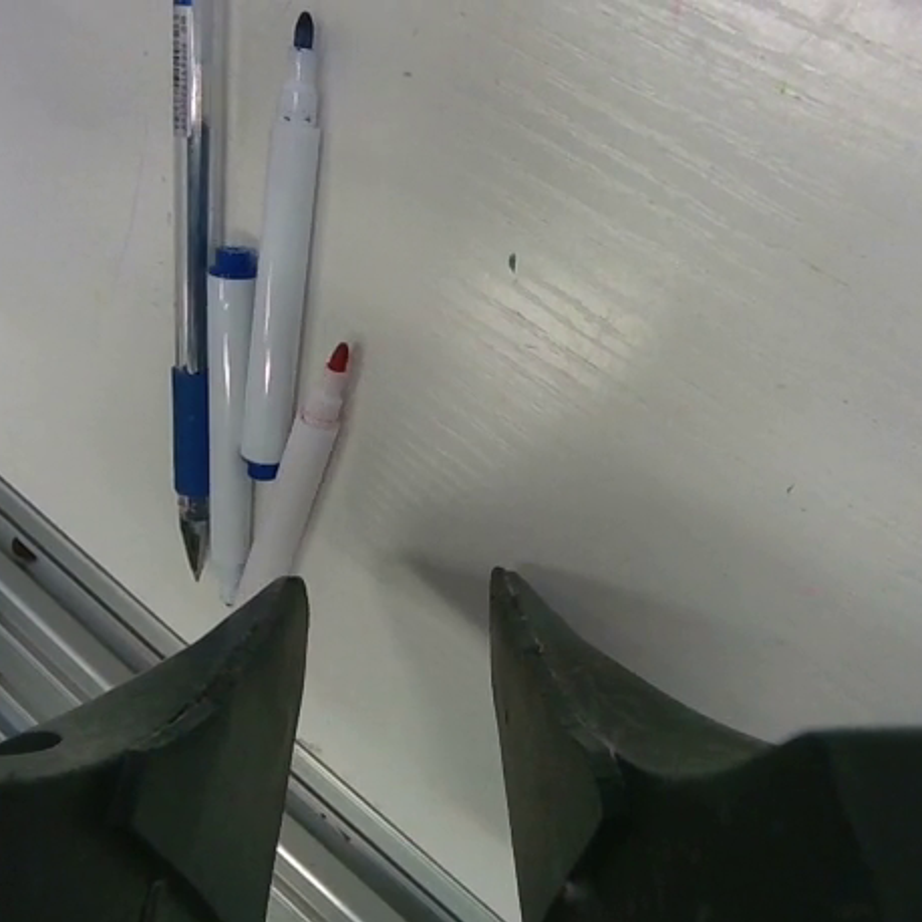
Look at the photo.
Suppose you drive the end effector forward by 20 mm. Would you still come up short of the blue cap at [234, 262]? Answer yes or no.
Yes
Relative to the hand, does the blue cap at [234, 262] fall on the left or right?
Left
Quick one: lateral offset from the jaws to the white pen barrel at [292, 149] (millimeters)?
18 mm left
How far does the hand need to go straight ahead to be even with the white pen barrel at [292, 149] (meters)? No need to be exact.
0.06 m
